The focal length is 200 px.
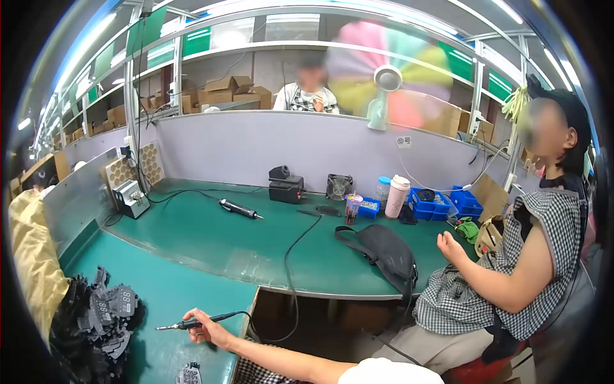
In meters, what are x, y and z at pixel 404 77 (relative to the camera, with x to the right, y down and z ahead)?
(0.308, -0.394, 0.489)

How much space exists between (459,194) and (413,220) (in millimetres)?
365

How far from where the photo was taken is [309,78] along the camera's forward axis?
109.7 centimetres

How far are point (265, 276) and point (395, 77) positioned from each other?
2.452 feet

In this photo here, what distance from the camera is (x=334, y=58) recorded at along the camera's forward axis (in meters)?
0.573

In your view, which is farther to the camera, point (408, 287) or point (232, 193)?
point (232, 193)

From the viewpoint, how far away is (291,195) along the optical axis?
0.904 m

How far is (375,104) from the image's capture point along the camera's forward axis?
0.706 m

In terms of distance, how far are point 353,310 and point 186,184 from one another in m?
1.155

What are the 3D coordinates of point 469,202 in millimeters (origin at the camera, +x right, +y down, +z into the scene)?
(902, 19, 840)

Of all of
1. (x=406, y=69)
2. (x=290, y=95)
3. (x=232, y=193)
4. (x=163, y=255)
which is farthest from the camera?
(x=290, y=95)

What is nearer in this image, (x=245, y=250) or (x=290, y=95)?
(x=245, y=250)

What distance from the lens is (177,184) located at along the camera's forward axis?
99.1cm

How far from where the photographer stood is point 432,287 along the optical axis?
0.482 metres

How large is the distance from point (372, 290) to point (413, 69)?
706mm

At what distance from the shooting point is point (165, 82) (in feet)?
8.263

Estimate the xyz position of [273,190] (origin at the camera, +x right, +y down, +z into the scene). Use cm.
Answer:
(-16.5, -4.3, 90.5)

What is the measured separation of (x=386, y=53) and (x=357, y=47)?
0.090 m

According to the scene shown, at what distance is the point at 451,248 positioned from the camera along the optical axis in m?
0.457

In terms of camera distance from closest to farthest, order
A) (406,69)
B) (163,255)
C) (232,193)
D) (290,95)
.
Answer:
(406,69) → (163,255) → (232,193) → (290,95)

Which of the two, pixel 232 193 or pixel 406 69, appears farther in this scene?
pixel 232 193

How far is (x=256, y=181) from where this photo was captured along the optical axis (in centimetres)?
106.1

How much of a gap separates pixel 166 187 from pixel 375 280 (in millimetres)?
1174
